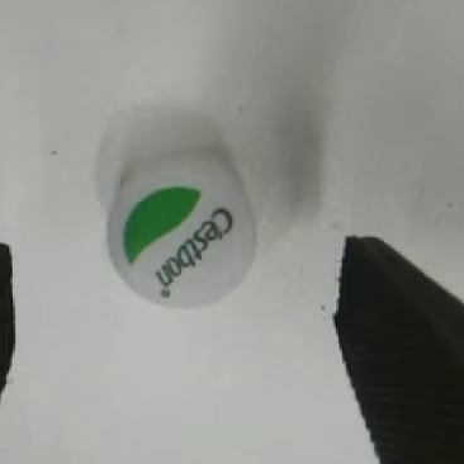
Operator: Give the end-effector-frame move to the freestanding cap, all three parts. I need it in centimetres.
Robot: Right by 0.1 centimeters, up by 0.9 centimeters and forward by 0.4 centimeters.
